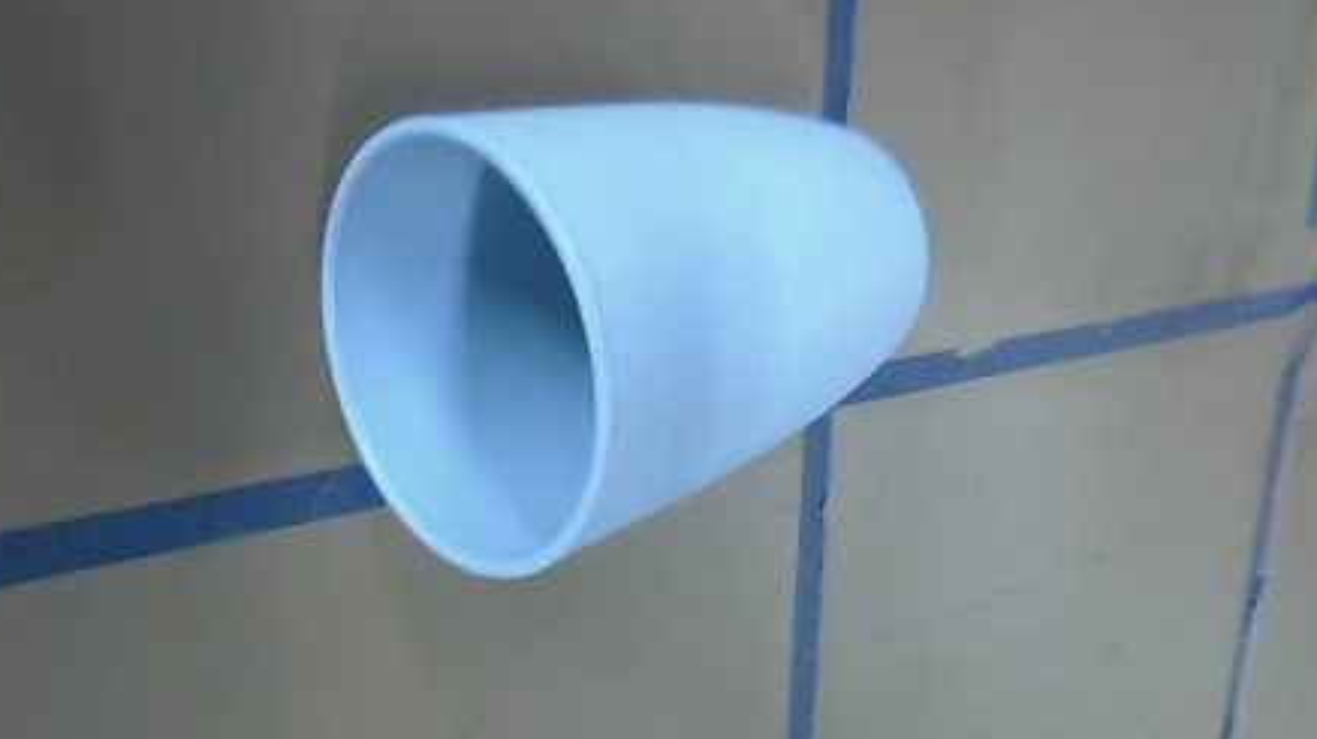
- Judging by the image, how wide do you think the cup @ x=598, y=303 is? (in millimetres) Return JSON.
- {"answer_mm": 75}
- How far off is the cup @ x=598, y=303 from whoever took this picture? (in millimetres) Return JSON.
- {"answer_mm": 224}
